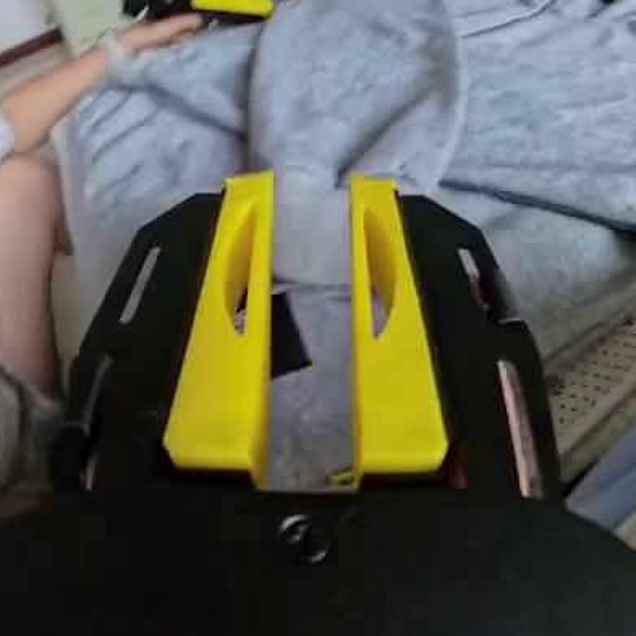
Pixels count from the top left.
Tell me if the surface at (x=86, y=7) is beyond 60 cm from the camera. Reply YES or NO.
YES
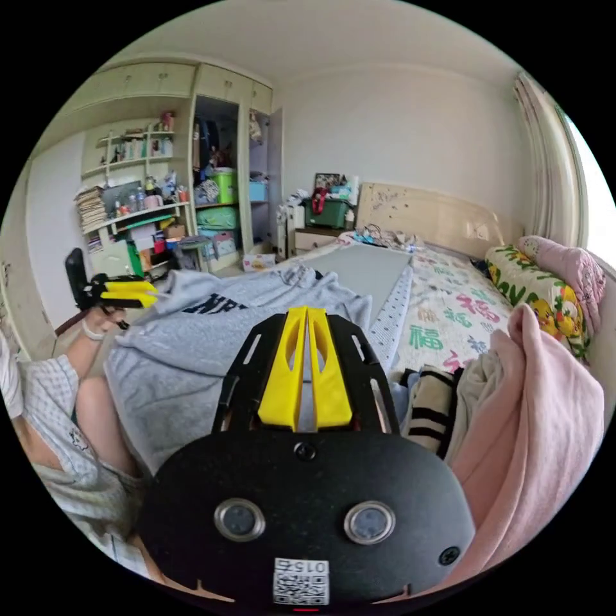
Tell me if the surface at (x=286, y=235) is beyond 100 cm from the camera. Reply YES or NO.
YES
